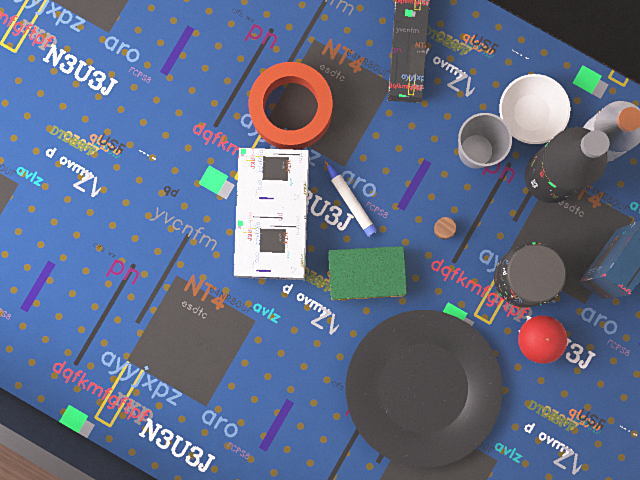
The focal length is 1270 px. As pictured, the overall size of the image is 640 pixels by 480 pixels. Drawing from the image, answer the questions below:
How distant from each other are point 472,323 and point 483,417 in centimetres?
13.0

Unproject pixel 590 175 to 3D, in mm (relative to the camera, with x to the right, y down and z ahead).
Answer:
(333, -79, 1561)

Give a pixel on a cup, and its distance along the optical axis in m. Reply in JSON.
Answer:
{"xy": [484, 140], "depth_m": 1.771}

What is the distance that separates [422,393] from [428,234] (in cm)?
22.0

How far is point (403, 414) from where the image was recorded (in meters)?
1.743

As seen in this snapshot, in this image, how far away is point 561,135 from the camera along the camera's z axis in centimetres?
157.6

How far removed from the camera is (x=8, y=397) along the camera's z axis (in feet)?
5.625

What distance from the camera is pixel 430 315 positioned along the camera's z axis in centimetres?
174.3

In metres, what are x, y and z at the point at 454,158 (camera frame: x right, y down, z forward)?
(0.188, -0.114, 1.774)

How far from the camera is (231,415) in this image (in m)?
1.749

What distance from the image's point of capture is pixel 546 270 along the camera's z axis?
1.639 meters

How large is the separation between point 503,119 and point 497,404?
0.391m

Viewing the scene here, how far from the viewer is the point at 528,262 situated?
164.0 cm

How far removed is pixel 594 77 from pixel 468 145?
0.203 m

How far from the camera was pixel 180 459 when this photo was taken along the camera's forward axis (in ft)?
5.724
